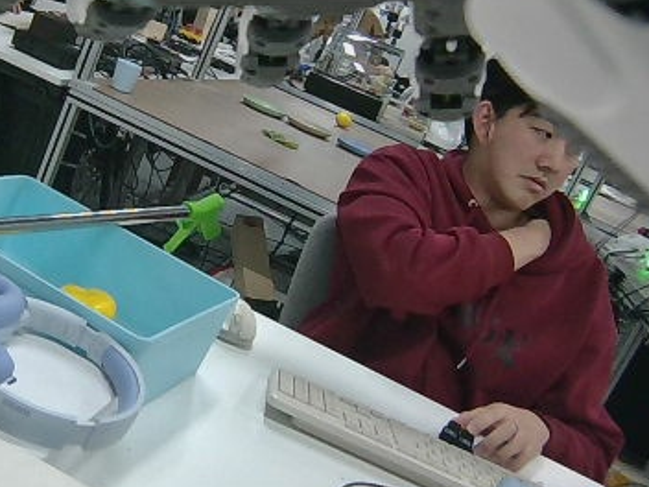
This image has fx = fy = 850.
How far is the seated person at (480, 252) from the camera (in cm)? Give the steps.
Real size ≈ 42.4 cm
Edge pixels: (355, 168), (615, 344)
Apparent size = sqrt((615 - 355)^2 + (344 - 168)^2) = 314 px
Distance = focal length * real size / apparent size = 850 * 42.4 / 314 = 114.8 cm
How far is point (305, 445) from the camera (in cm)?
86.8
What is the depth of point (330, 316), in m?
1.231
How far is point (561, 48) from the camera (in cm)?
7.8
